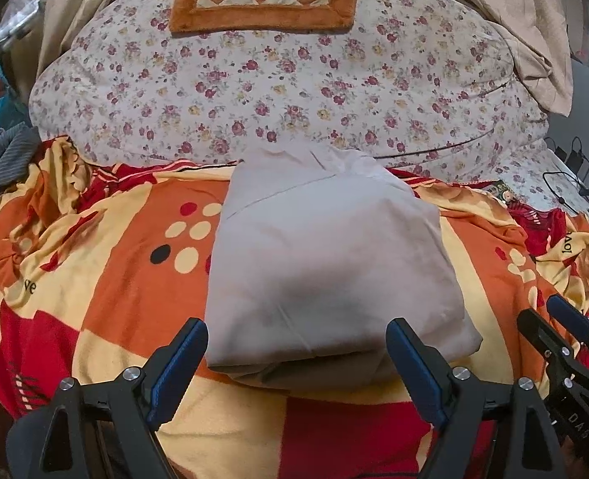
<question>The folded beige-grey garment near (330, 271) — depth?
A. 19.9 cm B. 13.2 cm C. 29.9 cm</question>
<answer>A.</answer>
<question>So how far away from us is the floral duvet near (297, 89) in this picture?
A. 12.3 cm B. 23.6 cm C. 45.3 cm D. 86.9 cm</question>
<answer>C.</answer>
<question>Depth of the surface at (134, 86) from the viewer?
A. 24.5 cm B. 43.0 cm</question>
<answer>B.</answer>
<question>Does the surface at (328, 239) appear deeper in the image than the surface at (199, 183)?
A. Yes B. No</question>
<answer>B.</answer>
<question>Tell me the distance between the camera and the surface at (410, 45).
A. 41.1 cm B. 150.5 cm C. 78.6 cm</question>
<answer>A.</answer>
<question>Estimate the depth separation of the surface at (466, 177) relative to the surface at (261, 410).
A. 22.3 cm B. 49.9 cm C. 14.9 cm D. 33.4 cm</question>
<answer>D.</answer>
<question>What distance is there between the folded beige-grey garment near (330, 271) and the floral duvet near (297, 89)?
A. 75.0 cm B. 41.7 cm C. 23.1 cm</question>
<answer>B.</answer>
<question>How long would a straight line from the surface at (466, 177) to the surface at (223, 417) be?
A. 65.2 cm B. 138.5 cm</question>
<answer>A.</answer>
